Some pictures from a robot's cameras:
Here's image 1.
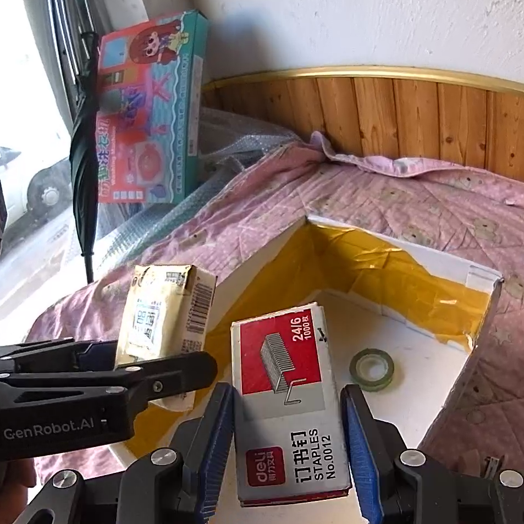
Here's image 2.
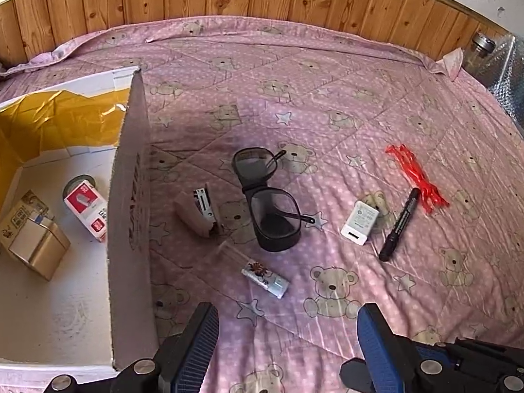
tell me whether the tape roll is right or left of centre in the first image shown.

right

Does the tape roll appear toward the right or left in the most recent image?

left

